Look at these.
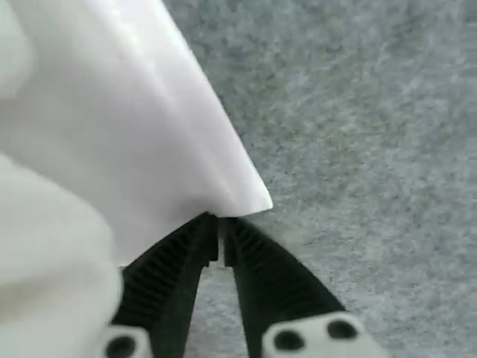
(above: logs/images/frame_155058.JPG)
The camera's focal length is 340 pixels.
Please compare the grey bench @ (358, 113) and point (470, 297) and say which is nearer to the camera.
The grey bench @ (358, 113).
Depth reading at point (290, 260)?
0.103 m.
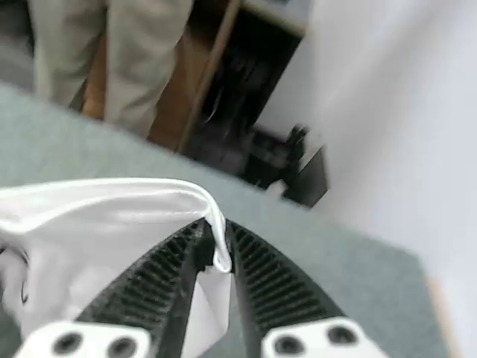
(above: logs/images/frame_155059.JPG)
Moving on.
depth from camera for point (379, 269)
0.552 m.
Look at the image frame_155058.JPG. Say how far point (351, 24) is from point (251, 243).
0.070 m.
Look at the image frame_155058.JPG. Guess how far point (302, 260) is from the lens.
0.135 m.
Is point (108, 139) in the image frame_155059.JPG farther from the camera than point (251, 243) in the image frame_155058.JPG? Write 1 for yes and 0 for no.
1
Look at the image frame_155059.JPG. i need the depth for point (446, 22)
0.822 m.
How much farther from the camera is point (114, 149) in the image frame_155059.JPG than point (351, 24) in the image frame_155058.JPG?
0.496 m.
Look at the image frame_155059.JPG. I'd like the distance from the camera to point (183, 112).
1.089 m.
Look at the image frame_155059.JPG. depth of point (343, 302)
0.492 m.
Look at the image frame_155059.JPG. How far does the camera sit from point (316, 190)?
1.142 m.
